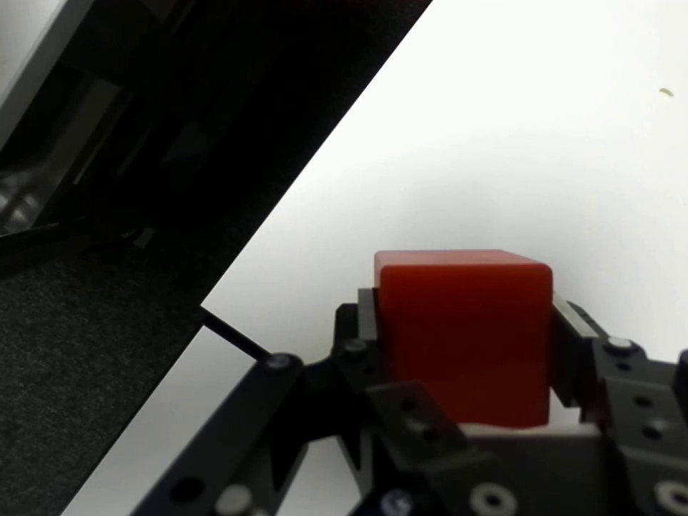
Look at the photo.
Distance of the point at (x=207, y=271) from the lens?
a. 23.2 centimeters b. 10.8 centimeters c. 50.0 centimeters d. 107.7 centimeters
d. 107.7 centimeters
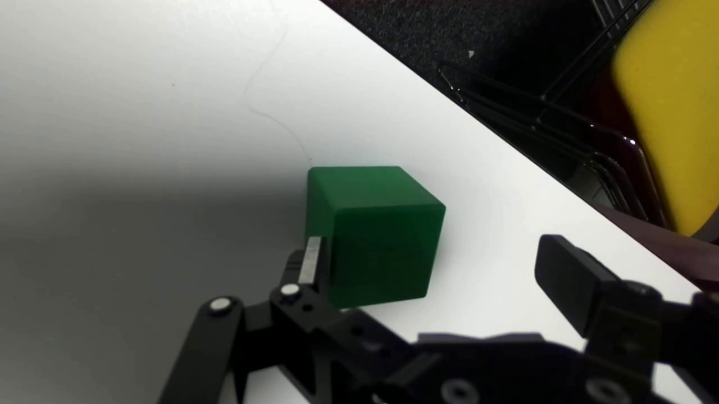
Distance of the green block at (x=387, y=253) from the lens?
a. 29.6 centimeters b. 5.4 centimeters c. 16.7 centimeters d. 9.5 centimeters
c. 16.7 centimeters
